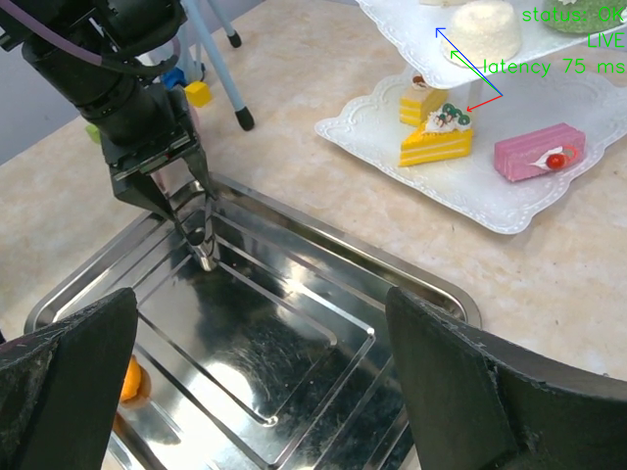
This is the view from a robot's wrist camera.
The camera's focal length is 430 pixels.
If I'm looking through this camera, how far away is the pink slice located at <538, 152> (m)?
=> 0.37 metres
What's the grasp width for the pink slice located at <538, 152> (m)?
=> 0.04 metres
